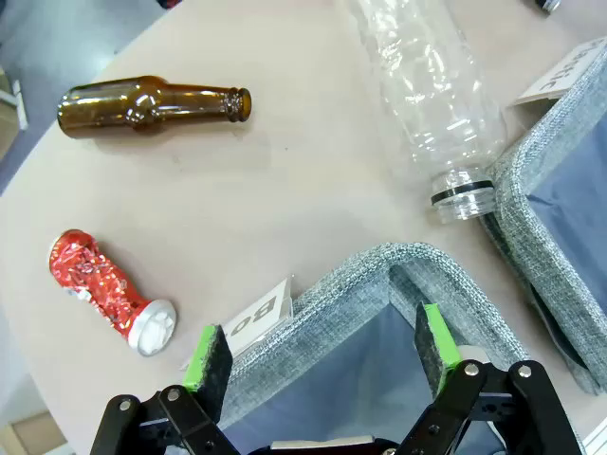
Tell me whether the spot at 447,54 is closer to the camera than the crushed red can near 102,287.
yes

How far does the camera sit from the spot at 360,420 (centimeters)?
23.0

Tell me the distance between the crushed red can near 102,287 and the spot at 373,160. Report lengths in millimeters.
234

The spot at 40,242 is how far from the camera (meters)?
0.300

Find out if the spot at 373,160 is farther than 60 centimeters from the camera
no

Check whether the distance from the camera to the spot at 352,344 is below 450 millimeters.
yes

